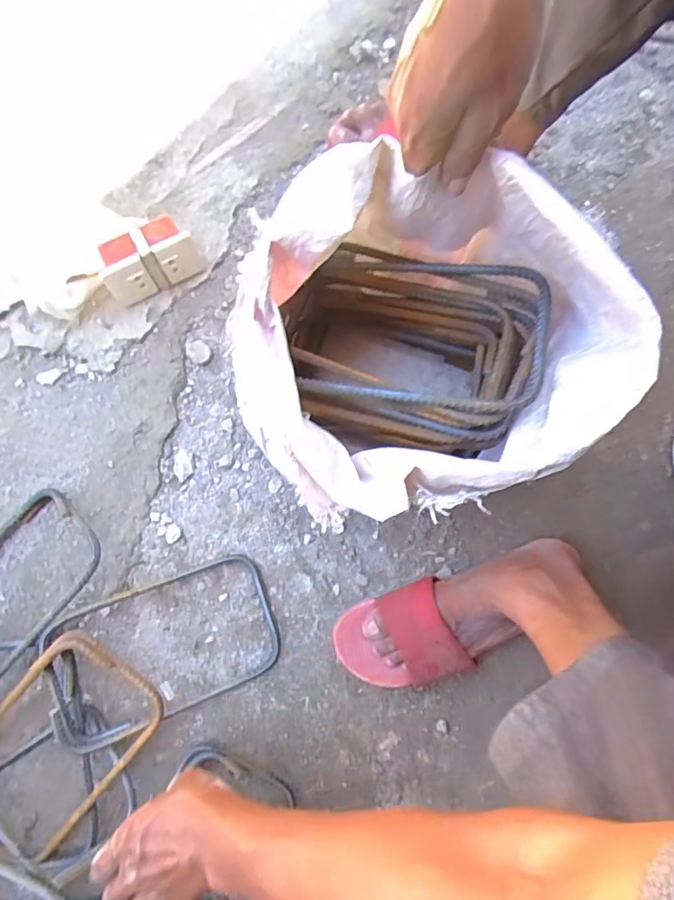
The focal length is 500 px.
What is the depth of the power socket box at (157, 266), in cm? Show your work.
Opposite edges: (103, 284), (193, 238)
Real span: about 12.7 cm
Span in the image = sqrt((193 - 103)^2 + (284 - 238)^2) = 101 px
Distance from the camera = focal length * real span / span in the image = 500 * 12.7 / 101 = 62.9 cm
